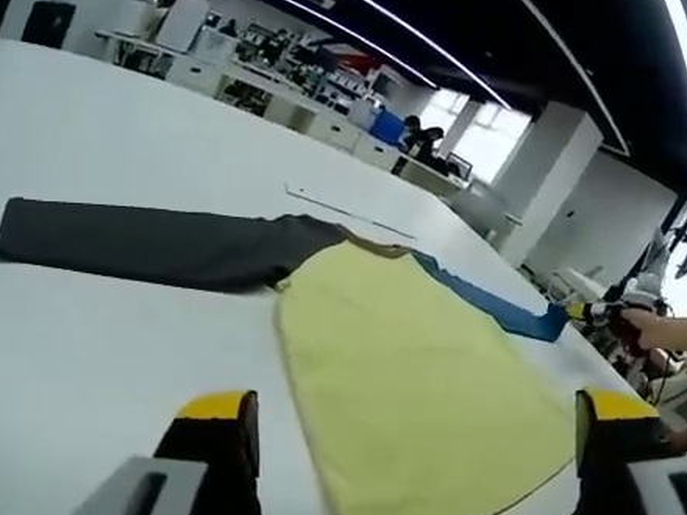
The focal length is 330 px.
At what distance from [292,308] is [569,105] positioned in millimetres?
4919

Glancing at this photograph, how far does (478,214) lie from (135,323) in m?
2.99

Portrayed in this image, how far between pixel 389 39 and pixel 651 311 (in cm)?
628.9

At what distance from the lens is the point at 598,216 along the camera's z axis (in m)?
3.78

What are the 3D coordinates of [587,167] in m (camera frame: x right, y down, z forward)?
(3.797, -1.471, 4.024)

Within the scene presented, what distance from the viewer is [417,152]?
2691mm

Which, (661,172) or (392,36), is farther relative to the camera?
(392,36)

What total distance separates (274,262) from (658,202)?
5221 mm

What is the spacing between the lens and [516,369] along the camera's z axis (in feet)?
1.24

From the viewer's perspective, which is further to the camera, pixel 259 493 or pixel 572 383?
pixel 572 383

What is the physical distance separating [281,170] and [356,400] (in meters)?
0.50

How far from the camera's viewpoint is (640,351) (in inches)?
13.92

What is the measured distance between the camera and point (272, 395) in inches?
8.27

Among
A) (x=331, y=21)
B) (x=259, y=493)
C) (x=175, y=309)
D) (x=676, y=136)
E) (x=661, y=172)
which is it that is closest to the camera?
(x=259, y=493)

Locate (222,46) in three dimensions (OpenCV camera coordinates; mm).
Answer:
(-891, -1373, 1768)

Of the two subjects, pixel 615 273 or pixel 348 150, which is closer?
pixel 348 150

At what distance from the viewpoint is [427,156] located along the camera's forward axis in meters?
2.84

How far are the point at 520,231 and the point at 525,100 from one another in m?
2.38

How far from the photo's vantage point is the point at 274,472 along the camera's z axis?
159 mm

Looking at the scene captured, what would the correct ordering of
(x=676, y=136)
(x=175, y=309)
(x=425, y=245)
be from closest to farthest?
(x=175, y=309), (x=425, y=245), (x=676, y=136)

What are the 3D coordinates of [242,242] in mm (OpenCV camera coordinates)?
(-112, -16, 352)

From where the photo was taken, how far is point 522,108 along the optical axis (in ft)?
15.08

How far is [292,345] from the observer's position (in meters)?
0.26
